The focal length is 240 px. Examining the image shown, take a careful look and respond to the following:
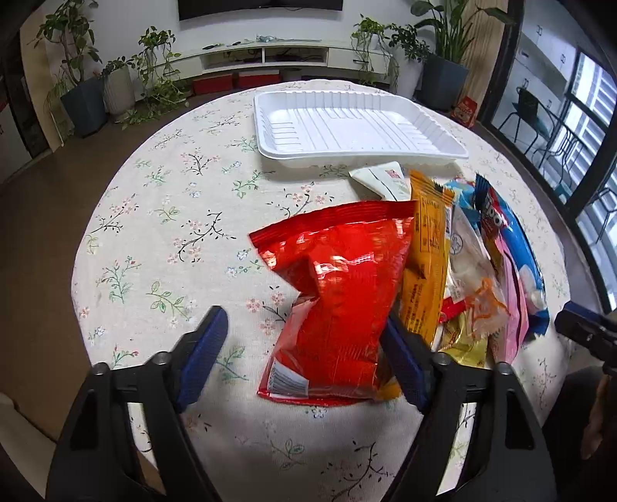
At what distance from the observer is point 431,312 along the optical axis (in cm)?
10.9

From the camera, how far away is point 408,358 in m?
0.072

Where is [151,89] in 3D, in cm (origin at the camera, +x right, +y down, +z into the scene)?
(-119.7, -125.7, 130.9)

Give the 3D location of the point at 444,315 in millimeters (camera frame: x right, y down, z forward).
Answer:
(100, 48, 141)

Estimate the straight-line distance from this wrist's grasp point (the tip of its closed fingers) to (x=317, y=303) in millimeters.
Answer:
41

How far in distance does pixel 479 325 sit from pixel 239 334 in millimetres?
160

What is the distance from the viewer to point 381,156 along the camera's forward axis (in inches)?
8.69

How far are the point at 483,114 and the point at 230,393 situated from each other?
2.935 m

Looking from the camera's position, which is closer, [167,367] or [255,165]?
[167,367]

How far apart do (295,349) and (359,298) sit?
37 mm

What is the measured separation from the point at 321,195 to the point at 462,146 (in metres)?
0.228

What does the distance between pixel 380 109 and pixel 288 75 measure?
1733 mm

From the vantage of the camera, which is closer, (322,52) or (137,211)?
(137,211)

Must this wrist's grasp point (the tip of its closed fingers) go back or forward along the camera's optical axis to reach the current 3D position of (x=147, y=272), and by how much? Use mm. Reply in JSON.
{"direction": "forward", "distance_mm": 35}

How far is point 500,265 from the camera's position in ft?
0.358

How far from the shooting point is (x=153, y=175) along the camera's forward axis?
0.769ft

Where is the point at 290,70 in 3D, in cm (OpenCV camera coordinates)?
(-8.7, -144.6, 156.9)

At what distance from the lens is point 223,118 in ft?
1.037

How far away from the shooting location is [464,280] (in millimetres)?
137

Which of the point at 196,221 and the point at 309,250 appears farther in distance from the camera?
the point at 196,221

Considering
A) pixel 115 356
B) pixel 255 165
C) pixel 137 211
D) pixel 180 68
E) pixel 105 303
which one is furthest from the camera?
pixel 180 68

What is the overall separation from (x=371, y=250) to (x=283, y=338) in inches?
2.38

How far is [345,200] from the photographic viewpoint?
0.220 meters

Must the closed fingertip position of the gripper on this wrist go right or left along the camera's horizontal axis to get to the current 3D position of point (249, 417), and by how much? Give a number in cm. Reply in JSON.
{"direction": "left", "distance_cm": 3.0}

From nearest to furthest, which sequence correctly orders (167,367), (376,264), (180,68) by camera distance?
(167,367)
(376,264)
(180,68)

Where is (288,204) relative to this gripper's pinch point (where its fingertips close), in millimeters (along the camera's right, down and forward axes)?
(-11, -74, 83)

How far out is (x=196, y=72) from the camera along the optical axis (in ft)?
4.394
